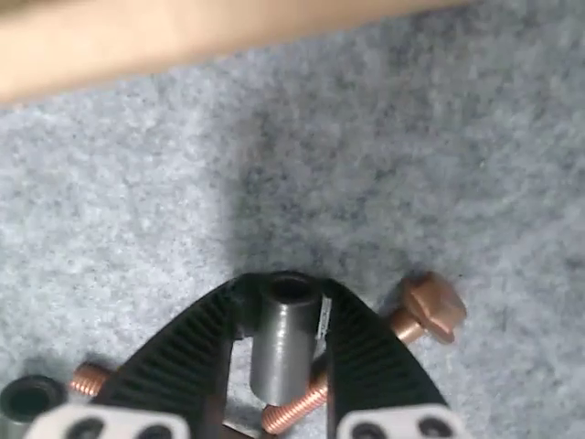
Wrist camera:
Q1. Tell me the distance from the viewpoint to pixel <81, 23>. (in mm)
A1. 90

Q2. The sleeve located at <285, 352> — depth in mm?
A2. 105

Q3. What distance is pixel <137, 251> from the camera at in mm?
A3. 118

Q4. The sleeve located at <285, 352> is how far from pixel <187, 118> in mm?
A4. 64

